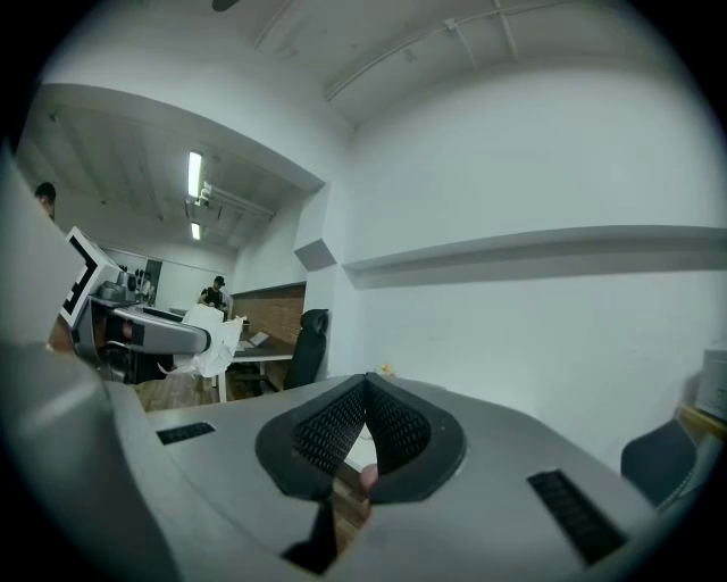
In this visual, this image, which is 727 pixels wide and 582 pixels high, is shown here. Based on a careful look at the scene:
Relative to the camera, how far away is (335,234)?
1140 mm

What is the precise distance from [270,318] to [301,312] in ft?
2.96

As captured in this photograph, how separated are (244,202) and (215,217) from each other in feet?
4.88

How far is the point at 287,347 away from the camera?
1638 mm

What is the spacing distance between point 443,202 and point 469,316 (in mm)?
560

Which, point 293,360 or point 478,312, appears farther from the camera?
point 293,360

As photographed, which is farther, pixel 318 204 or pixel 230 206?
pixel 230 206

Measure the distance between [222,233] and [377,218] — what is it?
193.75 inches

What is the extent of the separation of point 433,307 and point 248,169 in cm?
312.2

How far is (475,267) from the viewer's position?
2.470ft

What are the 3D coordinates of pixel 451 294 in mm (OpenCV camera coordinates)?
(437, 20, 813)

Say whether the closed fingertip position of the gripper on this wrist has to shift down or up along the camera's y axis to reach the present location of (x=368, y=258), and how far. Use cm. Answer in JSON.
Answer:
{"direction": "up", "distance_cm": 24.4}

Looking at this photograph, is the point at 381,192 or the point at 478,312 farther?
the point at 381,192

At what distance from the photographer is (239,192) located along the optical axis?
248.9 centimetres

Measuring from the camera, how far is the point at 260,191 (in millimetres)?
2517

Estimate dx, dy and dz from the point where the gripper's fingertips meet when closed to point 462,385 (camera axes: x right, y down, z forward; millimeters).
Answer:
(473, 400, 587)

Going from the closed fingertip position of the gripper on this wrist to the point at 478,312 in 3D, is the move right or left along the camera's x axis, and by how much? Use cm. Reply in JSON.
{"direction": "right", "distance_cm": 53.9}

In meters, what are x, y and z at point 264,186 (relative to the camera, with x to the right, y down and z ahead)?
(-1.721, -1.777, 2.428)

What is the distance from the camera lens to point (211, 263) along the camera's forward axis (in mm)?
4257

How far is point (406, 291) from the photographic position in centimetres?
98.5

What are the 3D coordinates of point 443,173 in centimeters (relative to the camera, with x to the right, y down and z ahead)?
(41.1, -61.6, 75.1)

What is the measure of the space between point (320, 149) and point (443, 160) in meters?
0.98

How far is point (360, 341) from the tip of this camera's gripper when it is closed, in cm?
107.4

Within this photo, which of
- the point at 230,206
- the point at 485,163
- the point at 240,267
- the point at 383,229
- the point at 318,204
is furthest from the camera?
the point at 240,267

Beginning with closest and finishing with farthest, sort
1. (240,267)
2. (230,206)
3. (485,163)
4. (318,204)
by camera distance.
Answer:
(485,163) → (318,204) → (230,206) → (240,267)

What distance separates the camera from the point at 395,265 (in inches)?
41.79

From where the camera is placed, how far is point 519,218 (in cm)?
50.8
